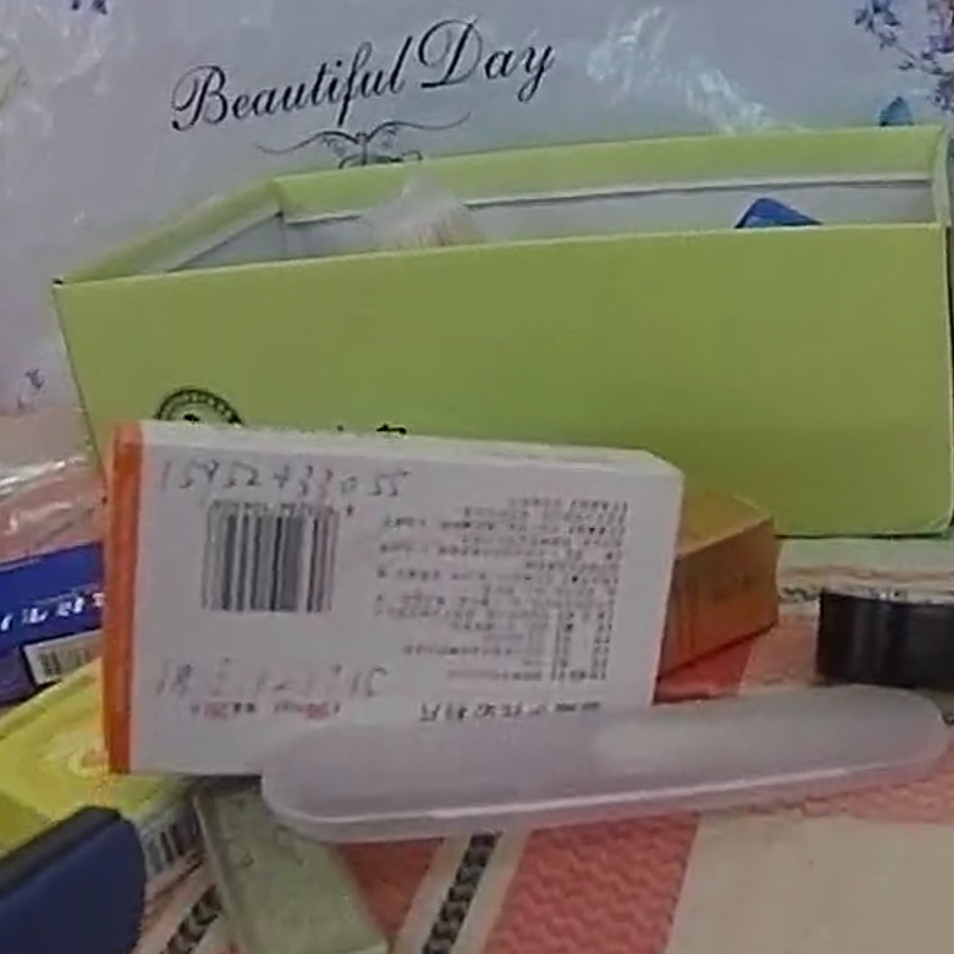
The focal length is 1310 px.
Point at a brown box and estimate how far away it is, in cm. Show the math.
Position in the image: (724, 571)
Edges: (717, 650), (739, 500)
Size in pixels = √((739 - 717)² + (650 - 500)²) = 152 px
Real size ≈ 3.7 cm
Distance from the camera = focal length × real size / size in pixels = 1310 × 3.7 / 152 = 31.9 cm
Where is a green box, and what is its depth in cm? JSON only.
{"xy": [616, 308], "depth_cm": 34.7}
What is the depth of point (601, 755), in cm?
25.0
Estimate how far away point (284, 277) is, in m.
0.372
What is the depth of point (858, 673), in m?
0.289
